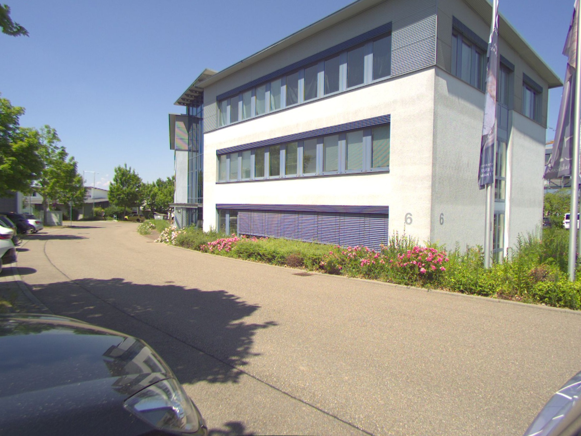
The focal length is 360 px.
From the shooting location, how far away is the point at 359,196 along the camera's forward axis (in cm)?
1422

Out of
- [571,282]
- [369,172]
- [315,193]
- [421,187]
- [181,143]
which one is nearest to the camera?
[571,282]

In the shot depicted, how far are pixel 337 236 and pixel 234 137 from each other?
30.0 ft

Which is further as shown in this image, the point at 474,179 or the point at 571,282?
the point at 474,179

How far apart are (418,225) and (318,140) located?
5849 millimetres

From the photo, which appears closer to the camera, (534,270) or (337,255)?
(534,270)

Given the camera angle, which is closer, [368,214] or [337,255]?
[337,255]

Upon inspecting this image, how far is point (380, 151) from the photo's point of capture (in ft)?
45.0

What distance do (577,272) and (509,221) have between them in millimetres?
11100

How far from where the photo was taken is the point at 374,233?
13.8 metres

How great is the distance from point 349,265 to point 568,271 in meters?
4.62

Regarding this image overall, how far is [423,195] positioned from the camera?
1224 cm

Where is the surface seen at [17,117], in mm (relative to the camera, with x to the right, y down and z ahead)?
(-16046, -5677, 20596)

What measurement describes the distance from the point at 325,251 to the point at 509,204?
11273 millimetres

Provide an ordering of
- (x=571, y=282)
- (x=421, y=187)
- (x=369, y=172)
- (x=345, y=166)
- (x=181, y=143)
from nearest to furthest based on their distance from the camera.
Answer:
1. (x=571, y=282)
2. (x=421, y=187)
3. (x=369, y=172)
4. (x=345, y=166)
5. (x=181, y=143)

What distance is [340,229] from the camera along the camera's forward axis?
15047 mm

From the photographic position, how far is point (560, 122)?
7.43m

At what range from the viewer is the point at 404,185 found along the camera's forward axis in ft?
41.7

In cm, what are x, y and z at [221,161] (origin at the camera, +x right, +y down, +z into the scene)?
(-433, -339, 2236)

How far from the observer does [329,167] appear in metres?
15.8

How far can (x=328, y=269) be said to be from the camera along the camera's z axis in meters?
10.5

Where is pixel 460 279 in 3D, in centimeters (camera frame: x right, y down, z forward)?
(366, 127, 792)

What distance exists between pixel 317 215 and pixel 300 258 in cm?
503
